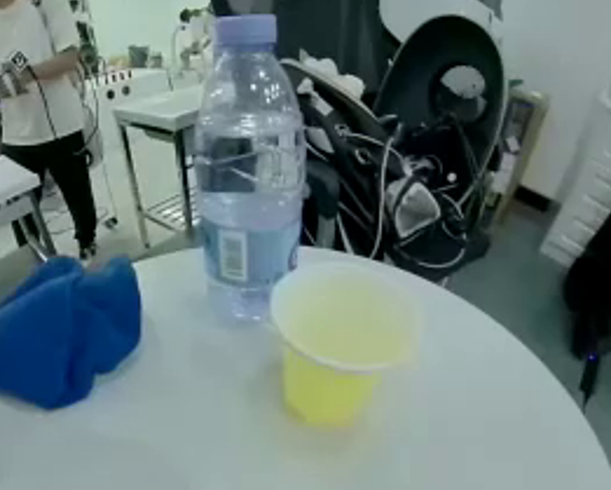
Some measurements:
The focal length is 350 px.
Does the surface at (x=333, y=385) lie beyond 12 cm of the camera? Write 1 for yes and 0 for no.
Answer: 1
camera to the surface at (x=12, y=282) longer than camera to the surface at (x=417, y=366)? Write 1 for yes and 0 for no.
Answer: 1
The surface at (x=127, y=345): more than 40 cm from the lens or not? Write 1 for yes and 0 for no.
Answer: 0
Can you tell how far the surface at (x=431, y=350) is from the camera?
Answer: About 25.6 cm
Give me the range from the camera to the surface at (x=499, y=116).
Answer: About 69.7 cm
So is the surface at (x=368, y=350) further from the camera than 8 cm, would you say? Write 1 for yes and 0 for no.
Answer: 1
